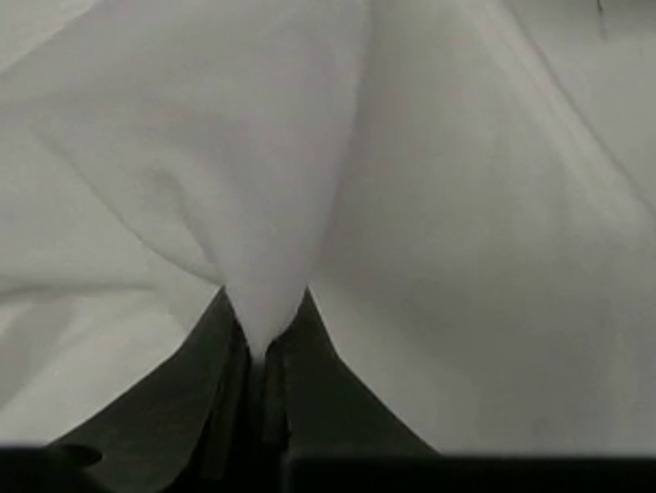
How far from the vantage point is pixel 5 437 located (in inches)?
11.89

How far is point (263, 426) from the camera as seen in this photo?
87 millimetres

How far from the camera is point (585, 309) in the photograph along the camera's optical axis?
0.287 metres

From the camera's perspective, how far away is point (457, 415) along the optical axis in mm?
293

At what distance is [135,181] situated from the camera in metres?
0.271

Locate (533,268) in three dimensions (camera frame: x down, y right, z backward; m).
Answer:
(0.007, 0.068, -0.287)

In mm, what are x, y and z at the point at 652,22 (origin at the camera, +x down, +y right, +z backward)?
(-73, 105, -275)

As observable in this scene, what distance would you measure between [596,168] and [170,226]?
141 millimetres

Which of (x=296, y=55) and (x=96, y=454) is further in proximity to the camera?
(x=296, y=55)

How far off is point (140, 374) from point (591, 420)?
0.155m

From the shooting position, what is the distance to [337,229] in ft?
0.954

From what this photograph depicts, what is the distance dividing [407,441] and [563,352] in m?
0.219

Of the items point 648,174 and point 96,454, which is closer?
point 96,454

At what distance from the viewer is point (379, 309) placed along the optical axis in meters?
0.292

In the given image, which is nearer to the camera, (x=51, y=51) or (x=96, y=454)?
(x=96, y=454)

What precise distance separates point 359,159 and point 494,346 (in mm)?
78

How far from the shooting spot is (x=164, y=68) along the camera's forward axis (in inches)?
11.11

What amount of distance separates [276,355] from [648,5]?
0.726 ft

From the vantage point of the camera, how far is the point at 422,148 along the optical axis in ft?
0.936

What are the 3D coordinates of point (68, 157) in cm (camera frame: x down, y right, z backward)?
(-3.0, -8.6, -28.0)

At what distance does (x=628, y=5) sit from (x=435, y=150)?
0.078 meters
